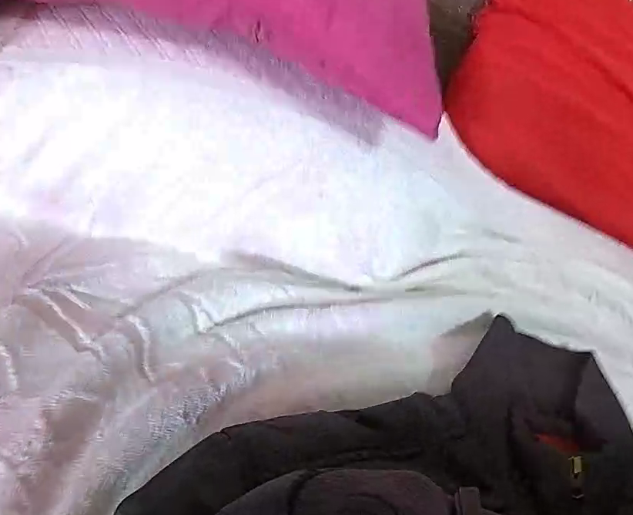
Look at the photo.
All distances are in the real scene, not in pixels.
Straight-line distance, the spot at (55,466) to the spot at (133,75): 23.3 cm.
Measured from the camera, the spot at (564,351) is 32.5 cm away.
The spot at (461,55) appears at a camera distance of 53.2 cm.
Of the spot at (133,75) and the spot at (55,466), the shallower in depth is the spot at (55,466).
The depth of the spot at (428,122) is 27.6 cm.
